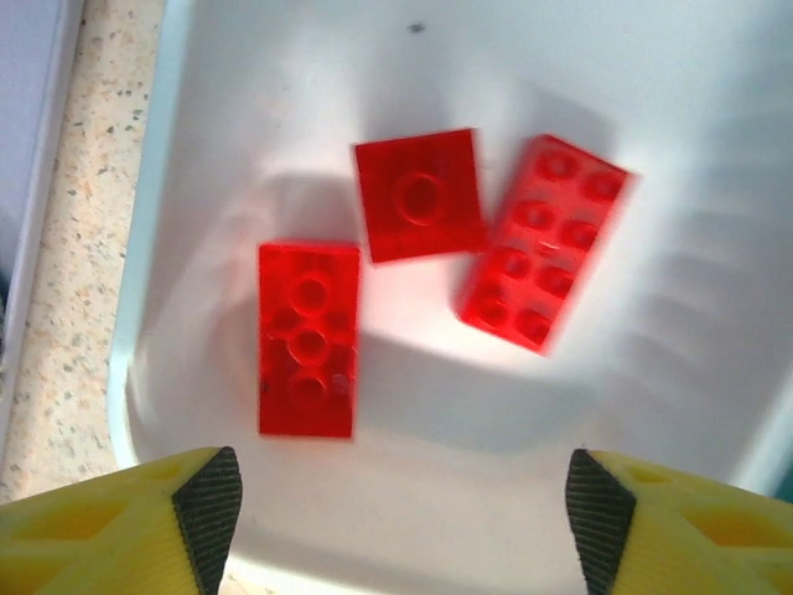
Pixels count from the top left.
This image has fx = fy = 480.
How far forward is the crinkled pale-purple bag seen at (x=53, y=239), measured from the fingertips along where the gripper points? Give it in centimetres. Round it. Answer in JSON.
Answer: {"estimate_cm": null}
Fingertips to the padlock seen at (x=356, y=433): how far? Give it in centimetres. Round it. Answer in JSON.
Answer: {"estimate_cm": null}
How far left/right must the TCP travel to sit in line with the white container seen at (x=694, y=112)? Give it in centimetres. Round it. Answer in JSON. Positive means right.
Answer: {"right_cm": 10}
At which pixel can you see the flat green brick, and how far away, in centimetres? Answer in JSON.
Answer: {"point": null, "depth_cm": null}
